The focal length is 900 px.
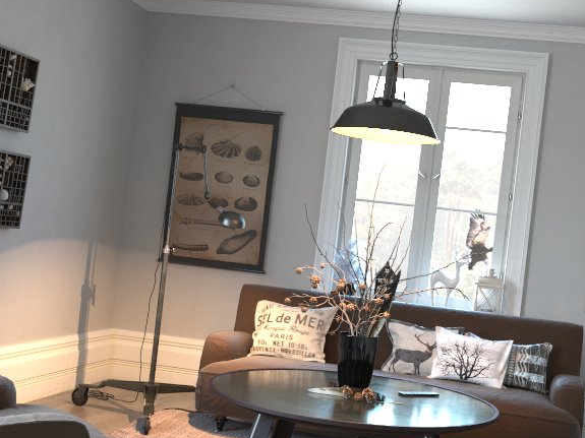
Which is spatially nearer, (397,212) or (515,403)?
(515,403)

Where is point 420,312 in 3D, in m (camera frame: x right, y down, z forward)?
(0.79, 0.57, 5.48)

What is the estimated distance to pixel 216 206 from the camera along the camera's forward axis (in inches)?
198

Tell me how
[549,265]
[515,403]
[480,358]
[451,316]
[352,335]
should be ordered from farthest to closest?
[549,265], [451,316], [480,358], [515,403], [352,335]

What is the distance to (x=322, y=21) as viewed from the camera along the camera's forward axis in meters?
6.32

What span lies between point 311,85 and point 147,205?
1.46 meters

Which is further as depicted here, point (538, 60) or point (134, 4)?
point (134, 4)

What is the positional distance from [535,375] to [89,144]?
319 cm

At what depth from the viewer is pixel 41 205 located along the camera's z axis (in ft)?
18.2

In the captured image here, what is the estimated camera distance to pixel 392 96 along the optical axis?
4.14 metres

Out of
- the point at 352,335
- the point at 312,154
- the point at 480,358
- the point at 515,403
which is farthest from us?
the point at 312,154

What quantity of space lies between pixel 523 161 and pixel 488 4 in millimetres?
1062

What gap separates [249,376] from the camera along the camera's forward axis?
427cm

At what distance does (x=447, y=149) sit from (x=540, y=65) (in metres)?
0.84

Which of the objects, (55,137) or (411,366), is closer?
(411,366)

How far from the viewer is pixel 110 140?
631 cm

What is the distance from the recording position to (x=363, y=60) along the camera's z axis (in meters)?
6.28

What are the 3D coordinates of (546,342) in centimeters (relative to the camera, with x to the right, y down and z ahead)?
(151, 74, 525)

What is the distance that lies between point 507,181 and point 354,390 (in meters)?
2.53

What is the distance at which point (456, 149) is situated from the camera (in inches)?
240

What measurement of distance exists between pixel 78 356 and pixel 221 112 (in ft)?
6.30

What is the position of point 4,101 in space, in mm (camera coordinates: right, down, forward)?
(-1512, -622, 4965)

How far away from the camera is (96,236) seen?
625 cm
